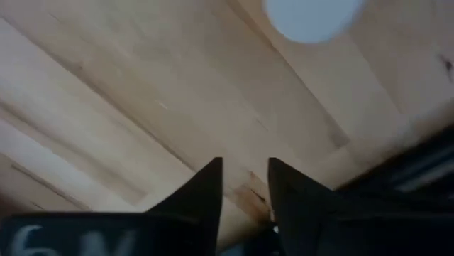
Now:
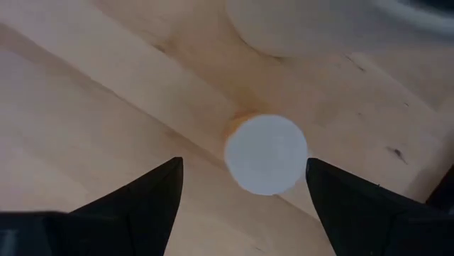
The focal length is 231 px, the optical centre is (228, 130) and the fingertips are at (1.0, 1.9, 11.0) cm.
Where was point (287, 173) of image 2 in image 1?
[324, 24]
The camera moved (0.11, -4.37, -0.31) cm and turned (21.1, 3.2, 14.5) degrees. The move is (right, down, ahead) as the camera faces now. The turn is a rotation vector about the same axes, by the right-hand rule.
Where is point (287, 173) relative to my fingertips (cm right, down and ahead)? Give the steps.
In image 1: (324, 24)
Lens distortion: small
Without the rotation = (324, 24) rotated by (-21.1, -3.2, -14.5) degrees = (284, 100)
Parallax in y = 100 - 173 = -73 px
Pixels from centre = 100 - 130 = -30 px
Depth = (focal length * move down - pixels from centre * move ahead) / parallax = (231 * (-4.37) - (-30) * (-0.31)) / (-73) = (-1009.47 - 9.3) / (-73) = -1018.77 / (-73) = 14.0 cm
Right of the camera = (x - centre x) * depth / focal length = (287 - 228) * 14.0 / 231 = 3.6 cm
Down from the camera = (y - centre y) * depth / focal length = (173 - 130) * 14.0 / 231 = 2.6 cm
Offset = (right, down, depth) - fingertips = (3.6, 2.6, 14.0) - (1.0, 1.9, 11.0) = (2.6, 0.7, 3.0) cm
Between the fingers? no
